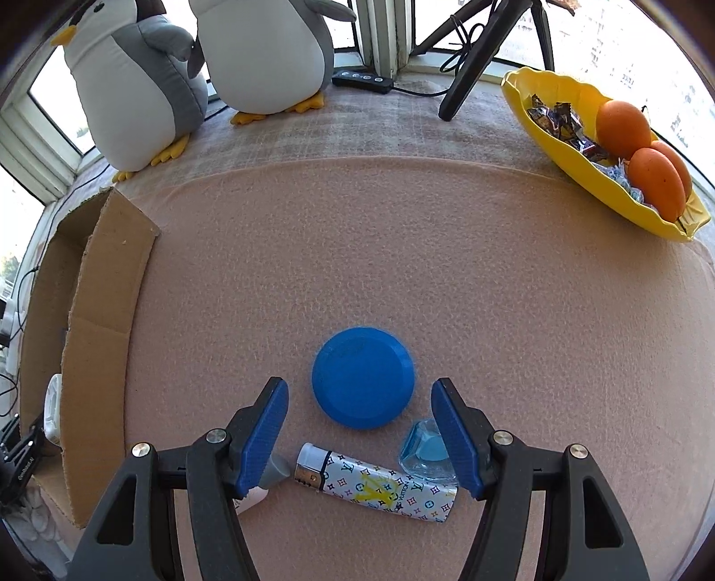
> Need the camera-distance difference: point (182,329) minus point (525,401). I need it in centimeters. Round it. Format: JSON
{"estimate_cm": 3}
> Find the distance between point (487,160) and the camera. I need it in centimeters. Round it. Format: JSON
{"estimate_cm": 18}
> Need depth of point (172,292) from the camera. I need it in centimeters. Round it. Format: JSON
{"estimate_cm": 17}
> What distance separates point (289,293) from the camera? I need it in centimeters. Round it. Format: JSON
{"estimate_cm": 16}
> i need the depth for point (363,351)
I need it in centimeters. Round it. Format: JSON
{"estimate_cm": 13}
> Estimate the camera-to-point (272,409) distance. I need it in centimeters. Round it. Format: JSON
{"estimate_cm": 10}
